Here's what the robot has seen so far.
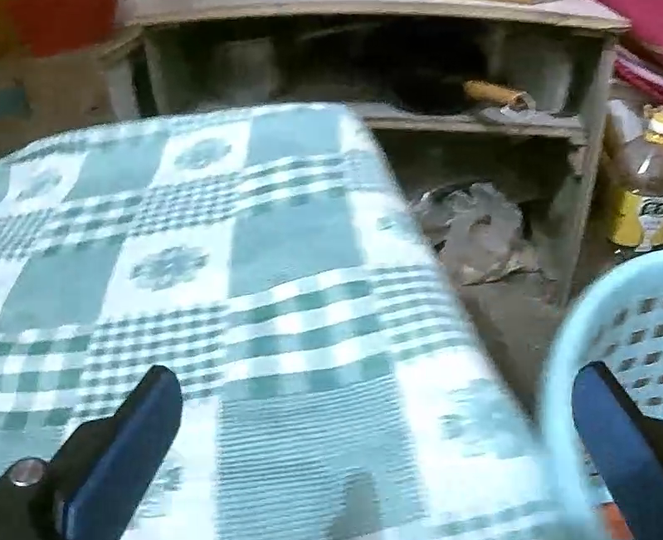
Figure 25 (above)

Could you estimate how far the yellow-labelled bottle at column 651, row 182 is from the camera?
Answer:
Approx. 88.6 centimetres.
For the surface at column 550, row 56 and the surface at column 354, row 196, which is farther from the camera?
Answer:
The surface at column 550, row 56.
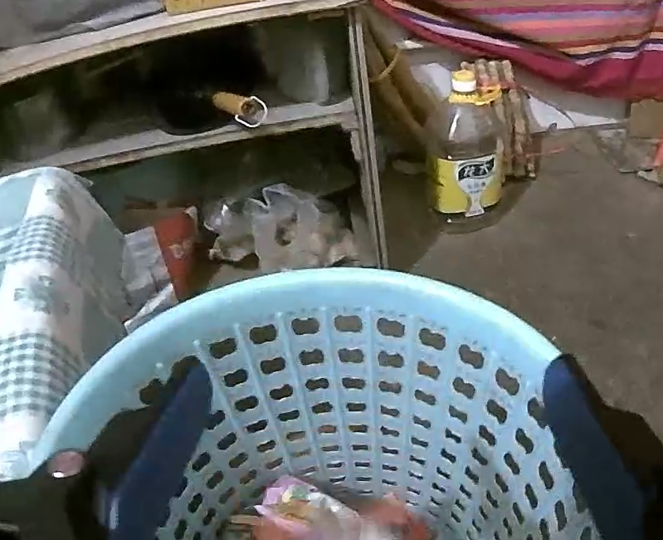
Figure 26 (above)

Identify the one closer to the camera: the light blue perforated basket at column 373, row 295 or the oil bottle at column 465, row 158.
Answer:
The light blue perforated basket.
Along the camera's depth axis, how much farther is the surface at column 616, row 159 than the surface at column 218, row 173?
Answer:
Approx. 20.6 centimetres.
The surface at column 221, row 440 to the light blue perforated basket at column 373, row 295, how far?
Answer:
Approx. 13.1 centimetres.
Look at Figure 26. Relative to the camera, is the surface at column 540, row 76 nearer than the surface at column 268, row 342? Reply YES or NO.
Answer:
NO.
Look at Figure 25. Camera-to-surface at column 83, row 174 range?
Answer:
Approx. 40.8 centimetres.
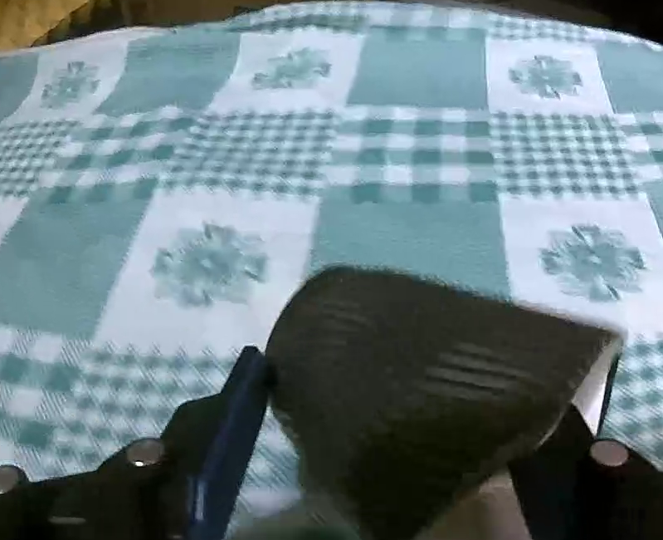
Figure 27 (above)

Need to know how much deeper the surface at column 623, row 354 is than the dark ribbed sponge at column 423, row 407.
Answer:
Approx. 7.8 centimetres.
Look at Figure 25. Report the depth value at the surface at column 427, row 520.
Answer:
Approx. 16.9 centimetres.
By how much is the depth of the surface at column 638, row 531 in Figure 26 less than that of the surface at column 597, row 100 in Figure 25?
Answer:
60.8 centimetres.
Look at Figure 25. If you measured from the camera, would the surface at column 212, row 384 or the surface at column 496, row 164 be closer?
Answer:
The surface at column 212, row 384.
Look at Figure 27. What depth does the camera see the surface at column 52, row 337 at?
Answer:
Approx. 18.2 centimetres.
